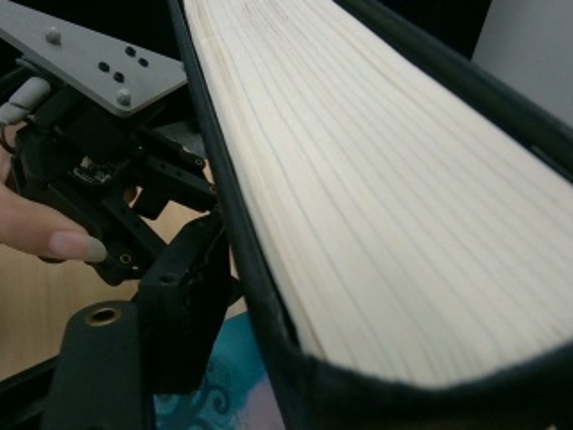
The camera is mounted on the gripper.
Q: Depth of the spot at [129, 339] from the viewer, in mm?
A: about 67 mm
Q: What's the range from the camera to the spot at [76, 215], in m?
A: about 0.190 m
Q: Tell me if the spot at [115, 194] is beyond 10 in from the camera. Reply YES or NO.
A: NO
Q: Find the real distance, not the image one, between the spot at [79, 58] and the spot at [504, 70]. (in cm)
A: about 168.8 cm
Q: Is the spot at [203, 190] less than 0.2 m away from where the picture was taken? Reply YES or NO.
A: NO
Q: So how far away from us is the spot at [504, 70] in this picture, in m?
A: about 1.480 m
